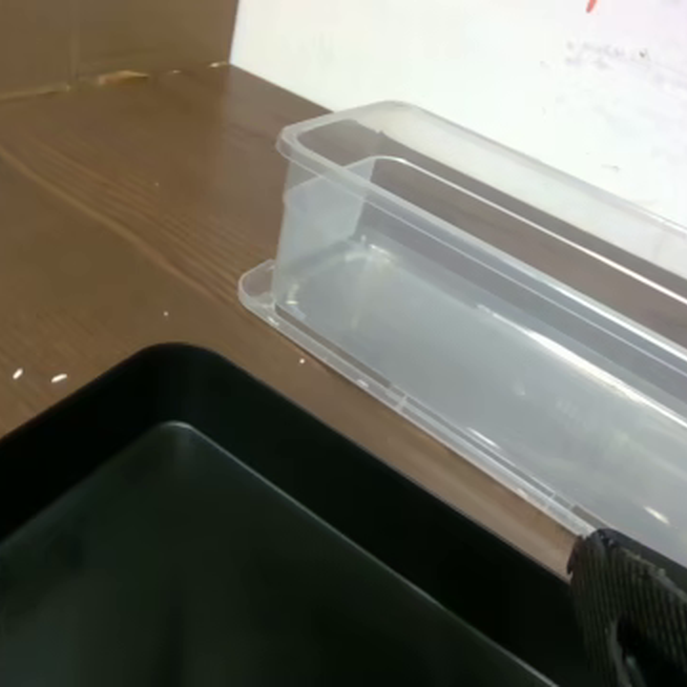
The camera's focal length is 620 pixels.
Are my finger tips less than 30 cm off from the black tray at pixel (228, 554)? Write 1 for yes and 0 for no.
1
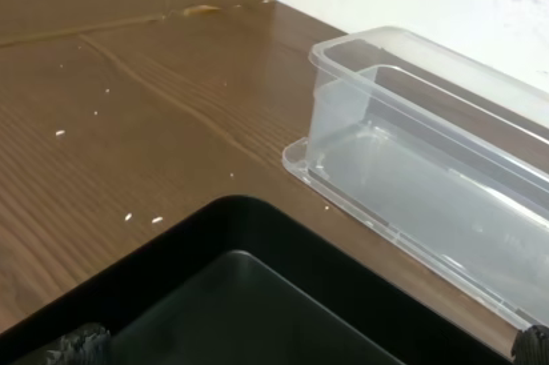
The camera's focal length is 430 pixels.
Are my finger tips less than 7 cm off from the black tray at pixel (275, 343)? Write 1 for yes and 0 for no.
0
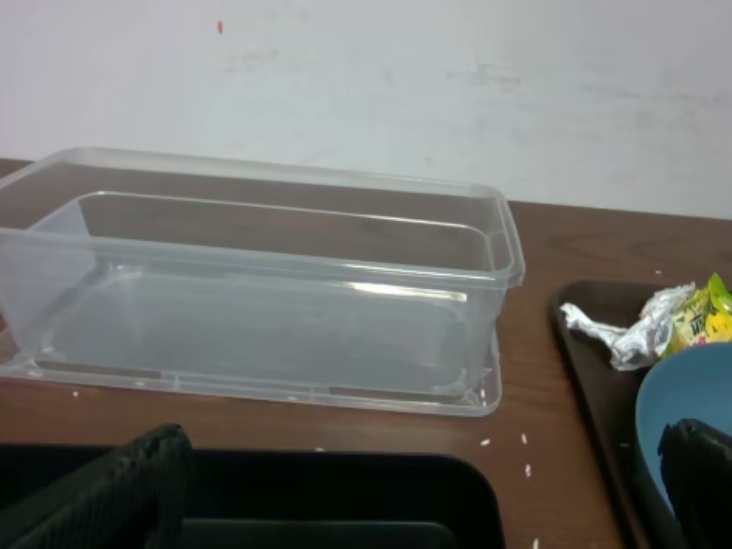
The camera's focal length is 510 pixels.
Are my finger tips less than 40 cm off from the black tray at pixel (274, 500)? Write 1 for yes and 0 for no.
1
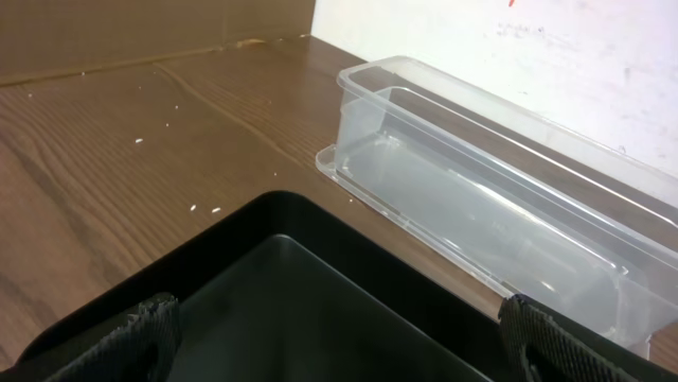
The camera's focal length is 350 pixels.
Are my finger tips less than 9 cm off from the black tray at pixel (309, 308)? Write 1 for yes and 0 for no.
0
